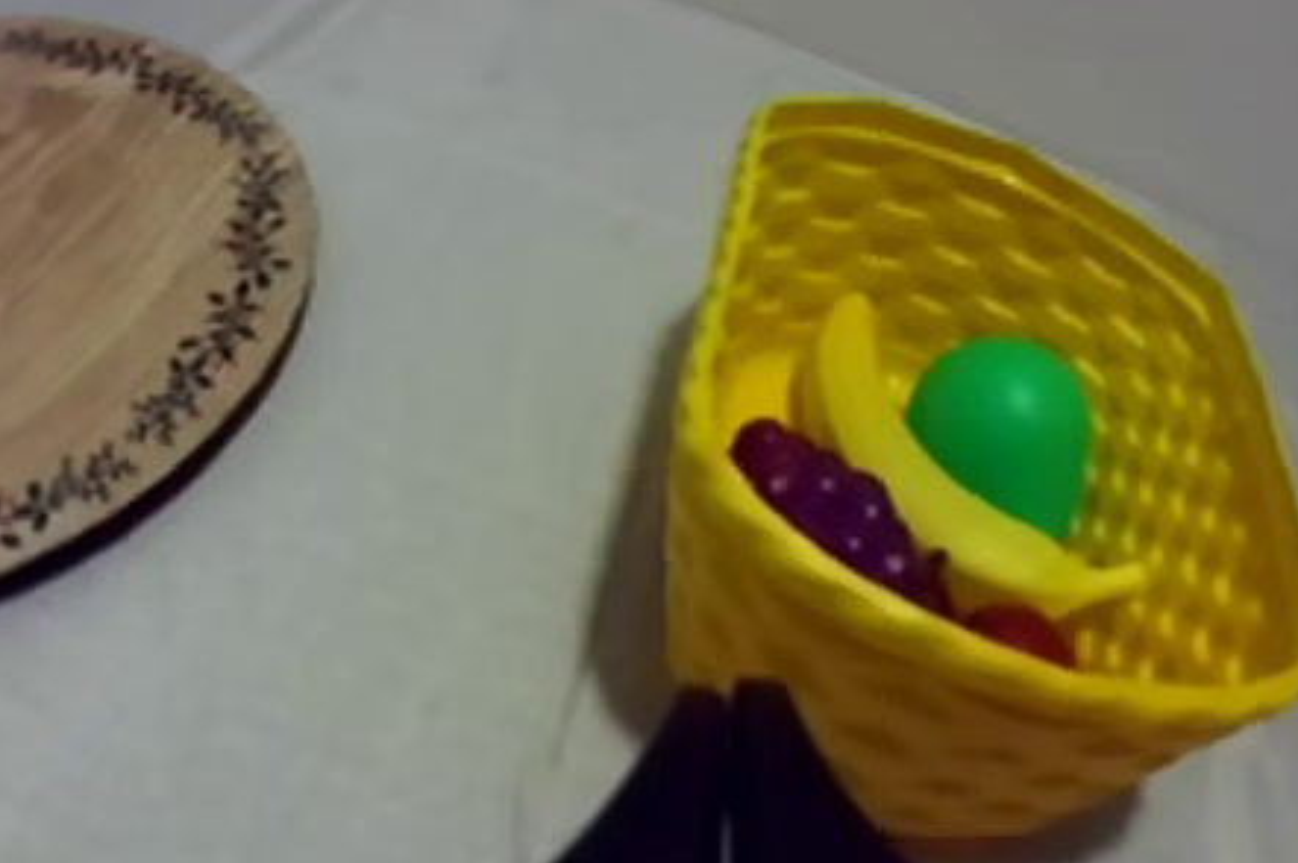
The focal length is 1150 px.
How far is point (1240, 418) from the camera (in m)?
0.343
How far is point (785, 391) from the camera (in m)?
0.406
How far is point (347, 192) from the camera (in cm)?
40.5
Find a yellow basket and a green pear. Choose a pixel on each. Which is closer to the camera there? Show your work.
Yellow basket: pixel (988, 729), depth: about 23.8 cm
Green pear: pixel (1008, 427), depth: about 36.5 cm
Depths: 23.8 < 36.5
Closer: yellow basket
